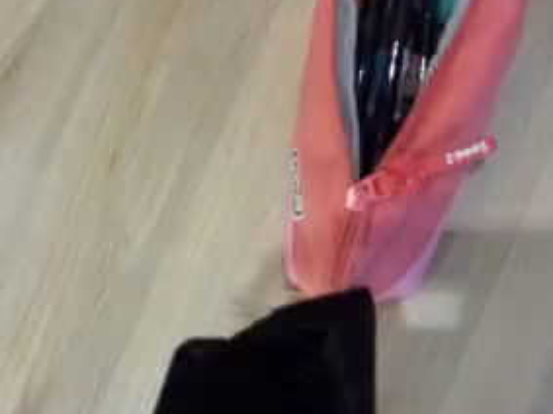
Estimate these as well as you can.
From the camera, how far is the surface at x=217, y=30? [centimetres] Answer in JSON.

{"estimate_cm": 44.4}

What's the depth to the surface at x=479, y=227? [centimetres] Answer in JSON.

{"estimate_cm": 39.4}

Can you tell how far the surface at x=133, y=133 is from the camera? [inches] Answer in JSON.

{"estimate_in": 17.6}

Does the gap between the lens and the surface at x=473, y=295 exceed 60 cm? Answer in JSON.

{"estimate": false}

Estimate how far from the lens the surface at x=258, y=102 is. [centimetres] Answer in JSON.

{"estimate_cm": 43.2}

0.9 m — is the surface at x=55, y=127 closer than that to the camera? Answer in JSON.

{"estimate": true}

